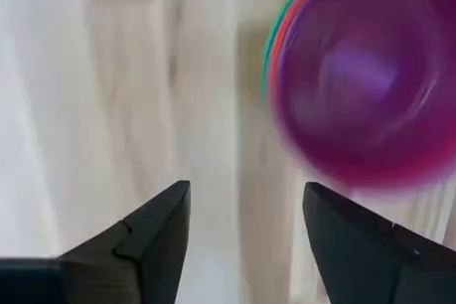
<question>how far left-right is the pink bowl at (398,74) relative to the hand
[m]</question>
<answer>0.101 meters right</answer>
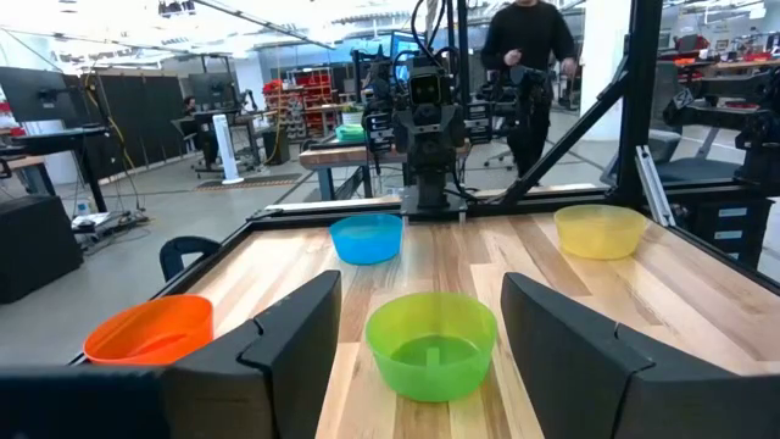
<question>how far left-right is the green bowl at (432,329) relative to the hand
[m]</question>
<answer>0.031 meters right</answer>
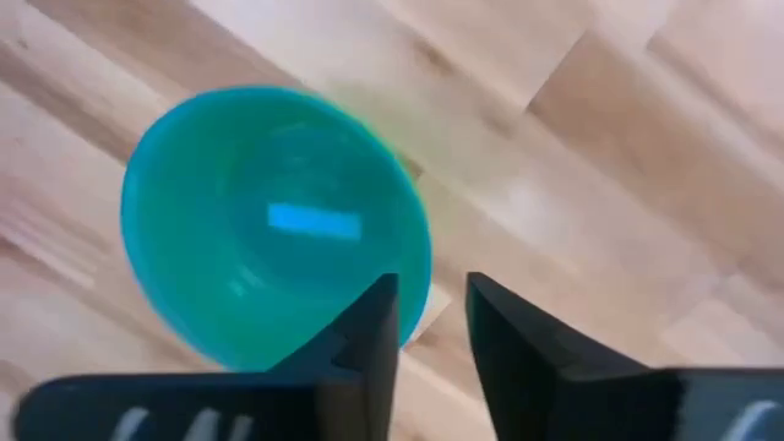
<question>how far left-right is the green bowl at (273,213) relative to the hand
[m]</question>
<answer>0.066 meters left</answer>
